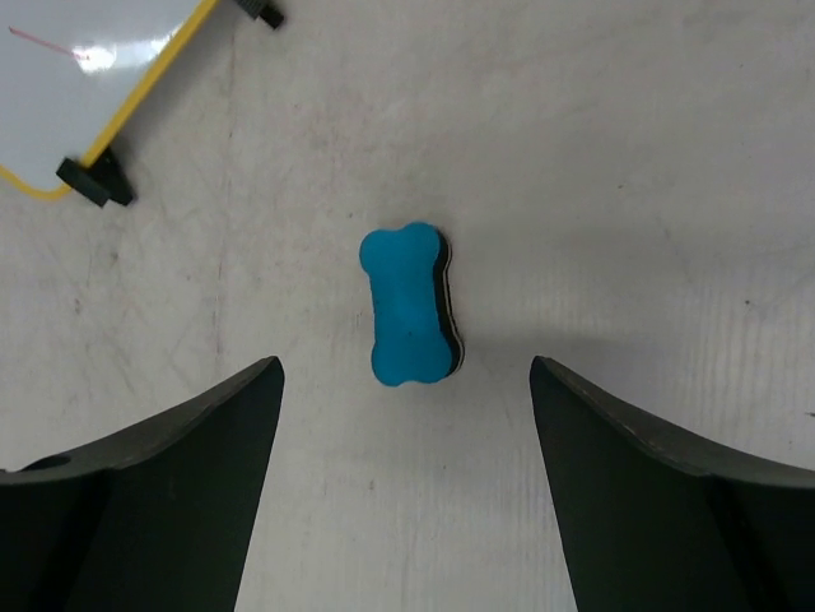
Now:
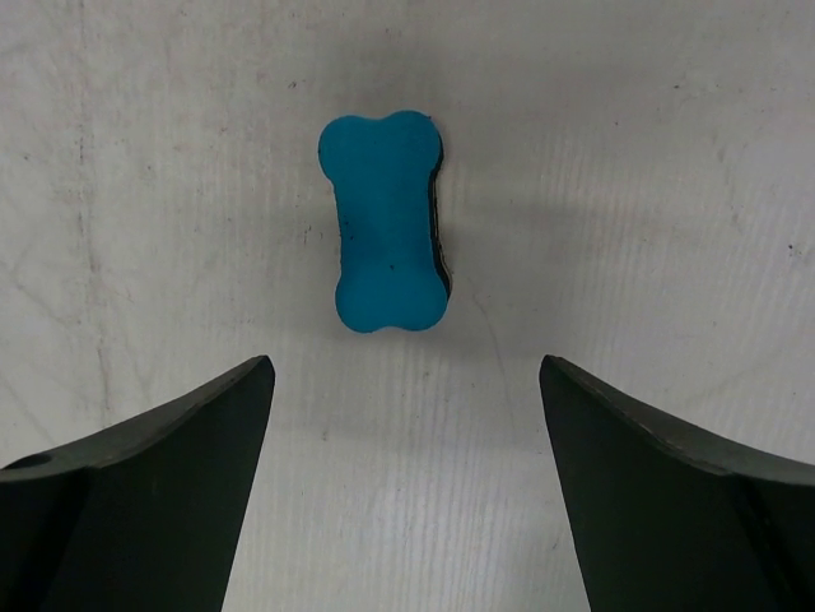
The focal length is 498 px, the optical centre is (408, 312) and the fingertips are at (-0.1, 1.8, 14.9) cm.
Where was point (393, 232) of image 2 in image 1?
[409, 306]
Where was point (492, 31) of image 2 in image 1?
[480, 166]
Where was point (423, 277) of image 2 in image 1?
[432, 339]
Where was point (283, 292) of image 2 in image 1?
[341, 363]
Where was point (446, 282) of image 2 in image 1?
[453, 344]
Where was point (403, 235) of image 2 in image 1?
[416, 308]
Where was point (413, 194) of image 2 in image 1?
[422, 277]
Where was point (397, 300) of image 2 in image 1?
[414, 358]
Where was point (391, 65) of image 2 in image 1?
[413, 196]
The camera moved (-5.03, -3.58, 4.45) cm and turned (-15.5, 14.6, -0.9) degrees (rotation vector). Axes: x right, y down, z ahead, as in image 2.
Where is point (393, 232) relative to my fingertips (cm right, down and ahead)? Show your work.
Same point in image 1: (409, 306)
Lens distortion: small
With the camera's turn undone = (409, 306) rotated by (15.5, -14.6, 0.9) degrees = (277, 163)
Shift in x = 277 - 393 = -116 px
Pixels from centre = 277 - 408 = -131 px
Depth = (focal length * move right - pixels from centre * move ahead) / shift = (498 * (-5.03) - (-131) * 4.45) / (-116) = (-2504.94 - (-582.95)) / (-116) = -1921.99 / (-116) = 16.6 cm
Right of the camera = (x - centre x) * depth / focal length = (393 - 408) * 16.6 / 498 = -0.5 cm
Down from the camera = (y - centre y) * depth / focal length = (232 - 312) * 16.6 / 498 = -2.7 cm
From the fingertips = (right, down, depth) - fingertips = (-0.5, -2.7, 16.6) - (-0.1, 1.8, 14.9) = (-0.4, -4.5, 1.7) cm
If I closed now, would that point be between the fingertips? no
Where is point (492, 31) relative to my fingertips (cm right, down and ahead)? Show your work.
Same point in image 1: (480, 166)
Lens distortion: small
With the camera's turn undone = (480, 166) rotated by (15.5, -14.6, 0.9) degrees = (356, 4)
Shift in x = 356 - 492 = -136 px
Pixels from centre = 356 - 408 = -52 px
Depth = (focal length * move right - pixels from centre * move ahead) / shift = (498 * (-5.03) - (-52) * 4.45) / (-136) = (-2504.94 - (-231.4)) / (-136) = -2273.54 / (-136) = 16.7 cm
Right of the camera = (x - centre x) * depth / focal length = (492 - 408) * 16.7 / 498 = 2.8 cm
Down from the camera = (y - centre y) * depth / focal length = (31 - 312) * 16.7 / 498 = -9.4 cm
From the fingertips = (right, down, depth) - fingertips = (2.8, -9.4, 16.7) - (-0.1, 1.8, 14.9) = (2.9, -11.2, 1.8) cm
If I closed now, would that point be between the fingertips? no
